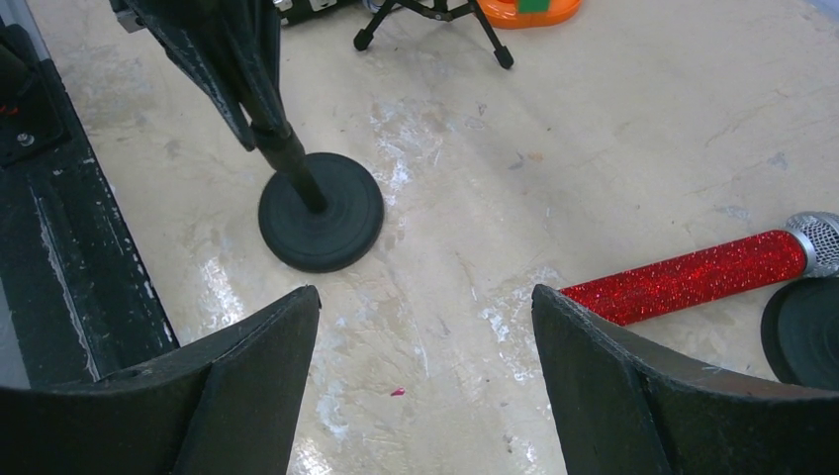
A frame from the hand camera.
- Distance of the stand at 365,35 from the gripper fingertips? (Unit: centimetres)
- ~39.4 centimetres
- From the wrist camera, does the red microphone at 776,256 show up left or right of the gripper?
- right
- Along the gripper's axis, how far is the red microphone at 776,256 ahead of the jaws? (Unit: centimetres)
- ~12.3 centimetres
